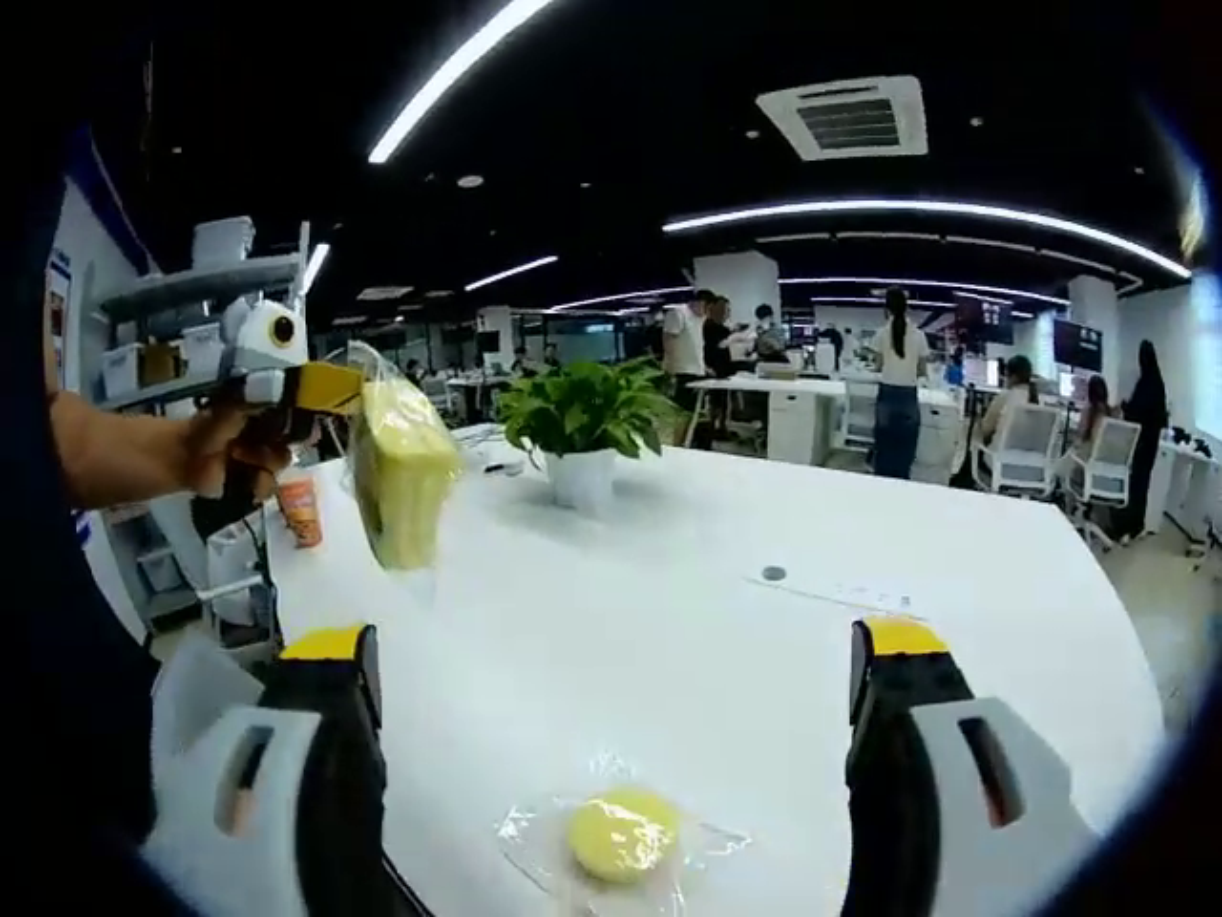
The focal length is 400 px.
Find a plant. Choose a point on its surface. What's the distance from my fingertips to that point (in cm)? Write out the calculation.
Where the fingertips would meet: at (648, 615), depth ~ 12.8 cm
Plant: at (587, 405), depth ~ 76.5 cm
Ahead = object depth - fingertip depth = 76.5 - 12.8 = 63.7 cm
Right of the fingertips ~ -6.4 cm
Down from the fingertips ~ -14.2 cm
Distance = sqrt(ahead**2 + right**2 + down**2) = sqrt(63.7**2 + (-6.4)**2 + (-14.2)**2) = 65.6 cm
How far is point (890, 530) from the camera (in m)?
0.616
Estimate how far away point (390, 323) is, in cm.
517.9
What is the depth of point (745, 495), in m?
0.858
